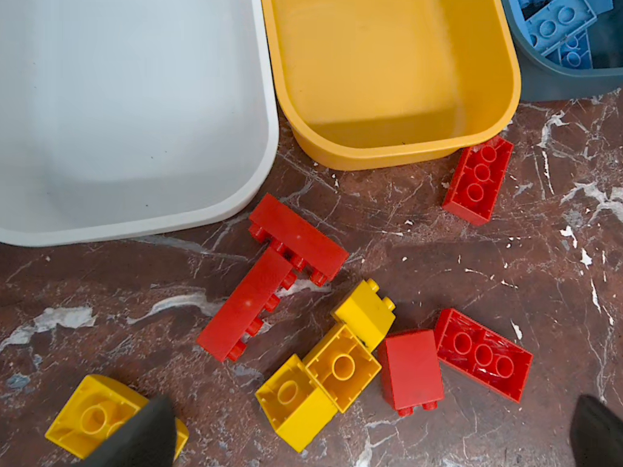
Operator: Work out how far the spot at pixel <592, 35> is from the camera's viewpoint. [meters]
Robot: It's 0.332 meters away.
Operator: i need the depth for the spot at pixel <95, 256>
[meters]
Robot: Its depth is about 0.284 meters.
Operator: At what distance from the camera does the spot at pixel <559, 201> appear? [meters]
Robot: The camera is 0.308 meters from the spot at pixel <559, 201>.
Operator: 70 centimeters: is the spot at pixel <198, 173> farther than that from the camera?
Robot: no
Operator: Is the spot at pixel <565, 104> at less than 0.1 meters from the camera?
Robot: no
